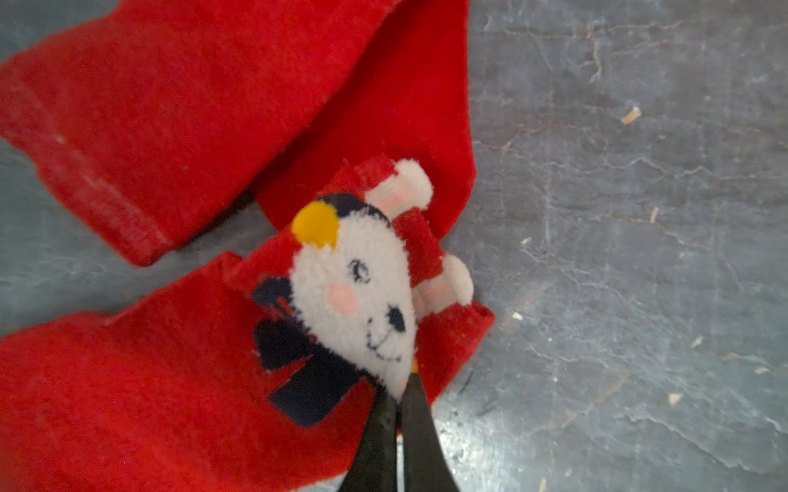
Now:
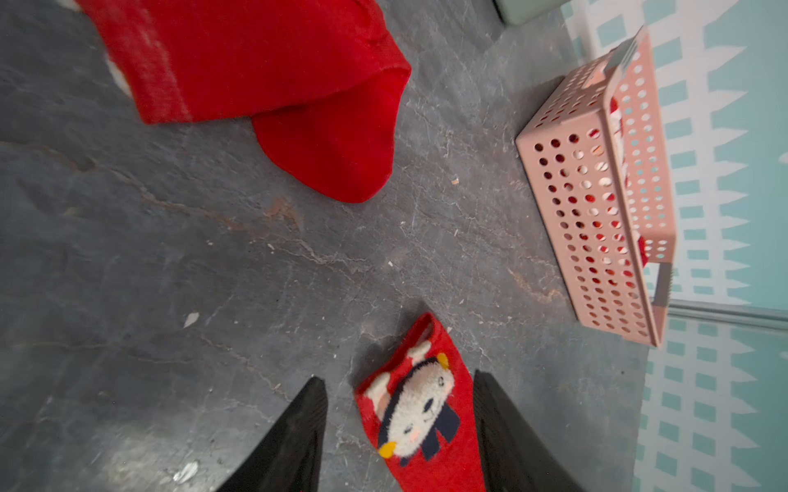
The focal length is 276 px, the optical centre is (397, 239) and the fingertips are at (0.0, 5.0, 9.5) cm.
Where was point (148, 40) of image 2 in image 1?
[93, 183]
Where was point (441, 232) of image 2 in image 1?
[617, 227]
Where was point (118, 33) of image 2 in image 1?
[71, 191]
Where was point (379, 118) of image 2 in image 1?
[434, 85]
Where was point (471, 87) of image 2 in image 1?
out of view
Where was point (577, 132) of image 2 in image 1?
out of view
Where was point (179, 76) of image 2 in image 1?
[138, 204]
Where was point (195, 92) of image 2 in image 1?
[162, 212]
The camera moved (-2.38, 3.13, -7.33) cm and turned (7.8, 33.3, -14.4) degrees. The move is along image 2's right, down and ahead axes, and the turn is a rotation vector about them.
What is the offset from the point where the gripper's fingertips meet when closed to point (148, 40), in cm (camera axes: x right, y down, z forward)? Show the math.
Match in image 1: (93, 183)
Lens distortion: small
Without the rotation = (93, 183) rotated by (-7.8, -33.3, 14.4) degrees = (-942, -179)
Disparity in x = -942 − 148 = -1090 px
Pixels from centre = -942 − 397 = -1339 px
Depth = (focal length × move right − pixels from centre × move ahead) ÷ disparity = (276 × (-2.38) − (-1339) × (-7.33)) ÷ (-1090) = (-656.88 − 9814.87) ÷ (-1090) = -10471.75 ÷ (-1090) = 9.6 cm
Right of the camera ≈ -8.7 cm
Down from the camera ≈ -6.5 cm
Offset = (right, down, depth) − fingertips = (-8.7, -6.5, 9.6) − (0.0, 5.0, 9.5) = (-8.7, -11.5, 0.1) cm
If I closed now, would that point be between the fingertips? no
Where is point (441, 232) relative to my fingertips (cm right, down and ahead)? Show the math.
Match in image 1: (617, 227)
Lens distortion: small
Without the rotation = (617, 227) rotated by (-7.8, -33.3, 14.4) degrees = (418, 290)
Disparity in y = 290 − 232 = 58 px
Pixels from centre = 290 − 239 = 51 px
Depth = (focal length × move down − pixels from centre × move ahead) ÷ disparity = (276 × 3.13 − 51 × (-7.33)) ÷ 58 = (863.88 − (-373.83)) ÷ 58 = 1237.71 ÷ 58 = 21.3 cm
Right of the camera = (x − centre x) × depth ÷ focal length = (441 − 397) × 21.3 ÷ 276 = 3.4 cm
Down from the camera = (y − centre y) × depth ÷ focal length = (232 − 239) × 21.3 ÷ 276 = -0.5 cm
Offset = (right, down, depth) − fingertips = (3.4, -0.5, 21.3) − (0.0, 5.0, 9.5) = (3.4, -5.5, 11.8) cm
If I closed now, would that point be between the fingertips? no
